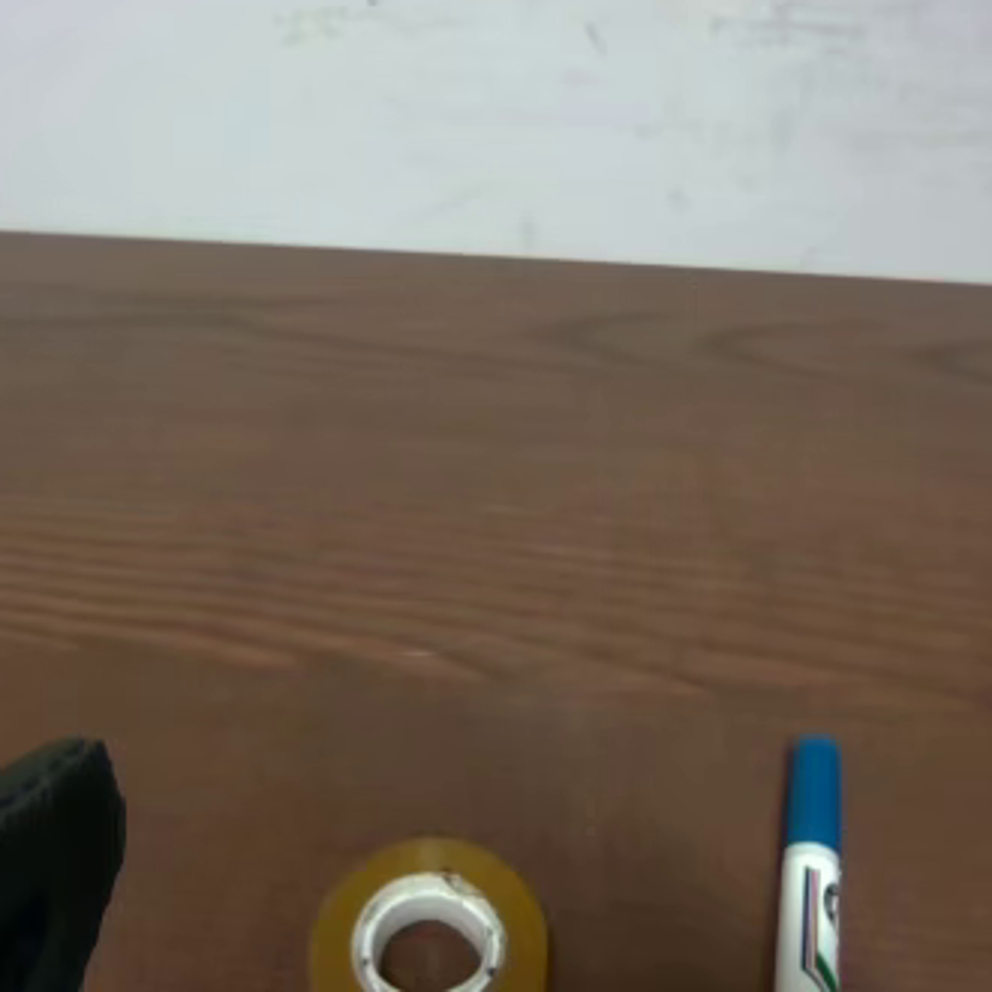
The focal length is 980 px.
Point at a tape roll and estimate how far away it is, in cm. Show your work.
Position in the image: (443, 882)
Endpoints: (320, 915), (542, 915)
Size in pixels = 542 - 320 = 222 px
Real size ≈ 5.3 cm
Distance from the camera = focal length * real size / size in pixels = 980 * 5.3 / 222 = 23.4 cm
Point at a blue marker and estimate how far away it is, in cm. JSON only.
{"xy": [810, 870], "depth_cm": 24.7}
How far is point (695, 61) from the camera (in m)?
0.528
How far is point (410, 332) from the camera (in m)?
0.523
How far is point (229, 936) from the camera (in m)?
0.245
